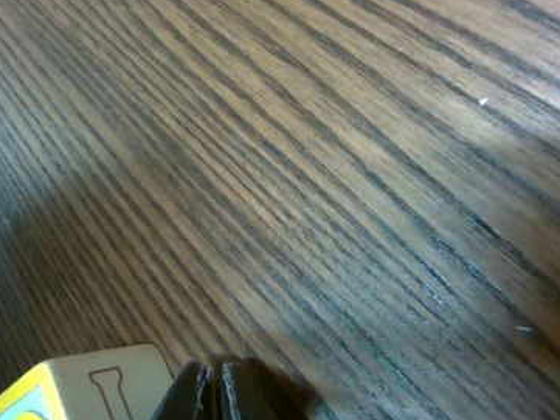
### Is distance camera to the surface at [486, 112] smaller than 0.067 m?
Nope.

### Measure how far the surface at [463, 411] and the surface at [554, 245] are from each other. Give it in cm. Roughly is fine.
3 cm.

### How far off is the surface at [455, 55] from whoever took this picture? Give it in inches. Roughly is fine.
4 in.

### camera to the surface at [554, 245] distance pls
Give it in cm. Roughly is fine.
8 cm.

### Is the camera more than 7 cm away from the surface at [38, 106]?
Yep.

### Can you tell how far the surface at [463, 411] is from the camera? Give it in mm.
83 mm.

